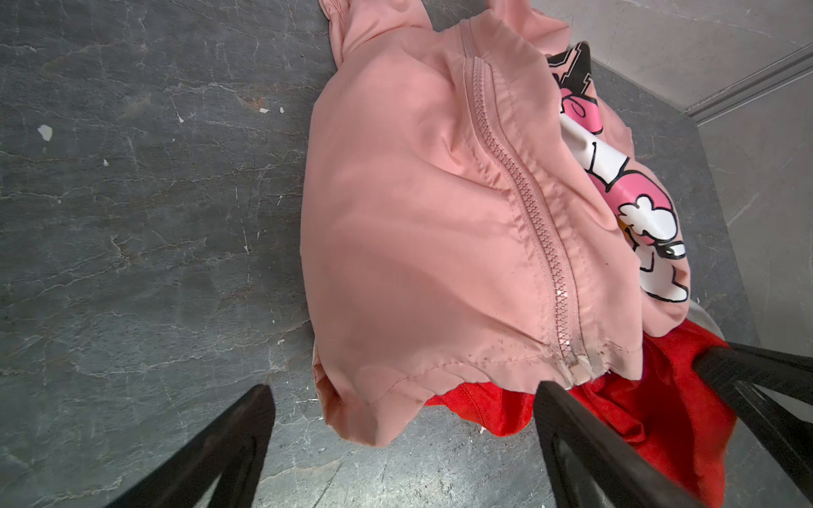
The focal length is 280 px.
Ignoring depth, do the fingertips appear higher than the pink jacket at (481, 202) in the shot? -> Nope.
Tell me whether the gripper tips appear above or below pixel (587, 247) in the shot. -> Below.
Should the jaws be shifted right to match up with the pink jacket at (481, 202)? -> Yep.
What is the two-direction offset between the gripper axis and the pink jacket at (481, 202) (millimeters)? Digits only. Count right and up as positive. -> (41, 38)
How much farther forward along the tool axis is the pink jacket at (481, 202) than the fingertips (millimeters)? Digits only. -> 80
